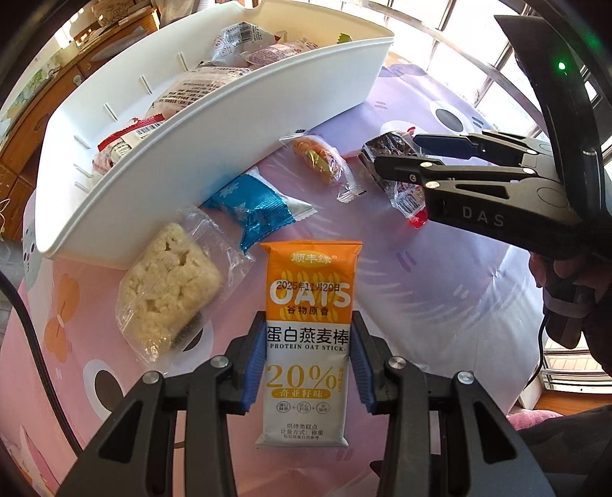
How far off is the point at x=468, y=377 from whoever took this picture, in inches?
2.4 in.
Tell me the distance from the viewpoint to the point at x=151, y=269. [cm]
12.3 cm.
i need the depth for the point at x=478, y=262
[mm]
166 mm.
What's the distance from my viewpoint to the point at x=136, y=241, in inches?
5.2 in.
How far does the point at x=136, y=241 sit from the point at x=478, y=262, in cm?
27.1 cm.
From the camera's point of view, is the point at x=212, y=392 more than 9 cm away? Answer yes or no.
No.
